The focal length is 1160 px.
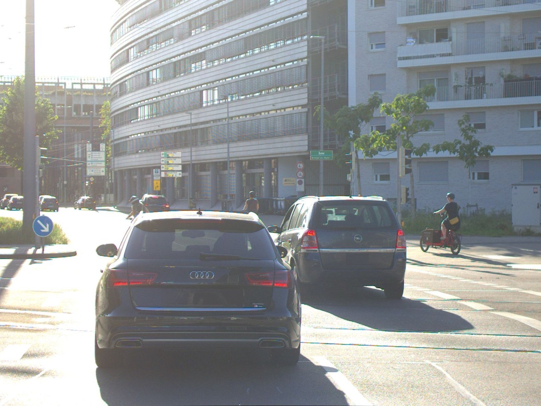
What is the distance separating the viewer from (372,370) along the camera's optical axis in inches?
424

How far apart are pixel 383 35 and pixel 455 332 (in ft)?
208

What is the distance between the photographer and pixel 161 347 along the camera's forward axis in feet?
30.2

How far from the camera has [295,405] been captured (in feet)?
29.3

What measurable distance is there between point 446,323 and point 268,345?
6.22 m

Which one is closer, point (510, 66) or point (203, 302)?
point (203, 302)

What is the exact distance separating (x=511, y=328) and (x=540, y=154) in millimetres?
56620

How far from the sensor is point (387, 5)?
7843cm

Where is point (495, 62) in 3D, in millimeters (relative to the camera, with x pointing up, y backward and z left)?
(8514, -70731, -13759)

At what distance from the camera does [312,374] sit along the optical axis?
9.96 m

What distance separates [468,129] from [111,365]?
6423 centimetres

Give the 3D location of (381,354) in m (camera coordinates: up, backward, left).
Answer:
(-1.59, -12.25, -1.18)

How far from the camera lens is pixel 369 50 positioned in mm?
76662

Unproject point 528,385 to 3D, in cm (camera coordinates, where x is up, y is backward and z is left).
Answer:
(-152, -977, -218)

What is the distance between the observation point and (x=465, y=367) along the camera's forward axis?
1114 cm

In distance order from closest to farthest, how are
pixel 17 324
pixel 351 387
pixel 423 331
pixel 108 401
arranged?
pixel 108 401 → pixel 351 387 → pixel 423 331 → pixel 17 324

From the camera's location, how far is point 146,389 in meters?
9.66

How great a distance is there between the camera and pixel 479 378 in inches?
412

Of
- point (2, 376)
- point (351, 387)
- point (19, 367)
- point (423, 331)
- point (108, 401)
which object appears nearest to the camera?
point (108, 401)

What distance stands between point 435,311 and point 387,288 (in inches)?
31.9

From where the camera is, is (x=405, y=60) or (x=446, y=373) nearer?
(x=446, y=373)

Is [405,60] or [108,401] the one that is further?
[405,60]

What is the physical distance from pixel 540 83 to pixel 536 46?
2188mm
